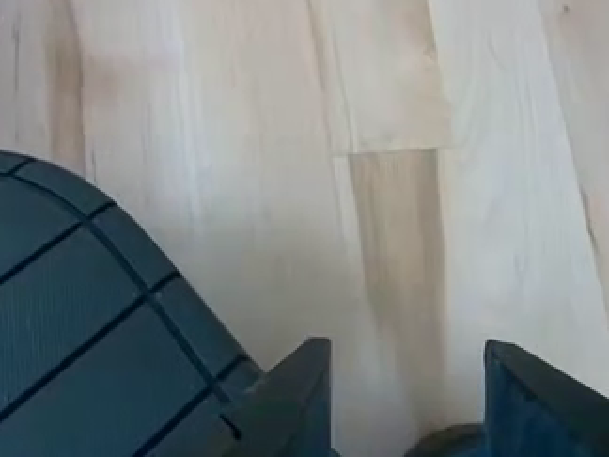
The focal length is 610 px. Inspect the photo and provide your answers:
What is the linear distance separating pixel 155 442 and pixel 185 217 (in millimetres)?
90

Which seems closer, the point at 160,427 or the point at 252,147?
the point at 160,427

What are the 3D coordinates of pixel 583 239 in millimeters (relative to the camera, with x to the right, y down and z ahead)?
(99, 4, 207)

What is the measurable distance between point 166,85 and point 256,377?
0.118 m

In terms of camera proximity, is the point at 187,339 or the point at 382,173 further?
the point at 382,173

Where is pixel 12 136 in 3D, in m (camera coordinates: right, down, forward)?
(-0.091, -0.029, 0.202)

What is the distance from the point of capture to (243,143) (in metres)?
0.207

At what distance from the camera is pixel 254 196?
0.665ft

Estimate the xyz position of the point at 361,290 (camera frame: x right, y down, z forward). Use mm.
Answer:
(19, 20, 198)

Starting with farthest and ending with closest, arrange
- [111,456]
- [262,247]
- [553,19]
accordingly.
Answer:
[553,19] → [262,247] → [111,456]

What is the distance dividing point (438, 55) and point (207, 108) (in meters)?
0.085

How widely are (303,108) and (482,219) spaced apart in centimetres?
7.2

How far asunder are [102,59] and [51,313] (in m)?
0.108

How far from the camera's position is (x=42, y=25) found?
8.33 inches

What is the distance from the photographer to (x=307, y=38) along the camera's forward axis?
0.218 metres

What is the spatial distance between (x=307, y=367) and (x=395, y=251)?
11.6cm

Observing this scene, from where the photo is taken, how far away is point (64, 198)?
142mm

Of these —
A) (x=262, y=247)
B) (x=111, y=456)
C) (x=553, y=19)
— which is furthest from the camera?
(x=553, y=19)

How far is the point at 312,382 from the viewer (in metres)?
0.084

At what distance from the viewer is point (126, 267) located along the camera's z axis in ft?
0.445

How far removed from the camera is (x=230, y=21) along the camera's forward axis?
217mm

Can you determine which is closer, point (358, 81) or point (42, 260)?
point (42, 260)

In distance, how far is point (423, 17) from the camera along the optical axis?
22.4 cm
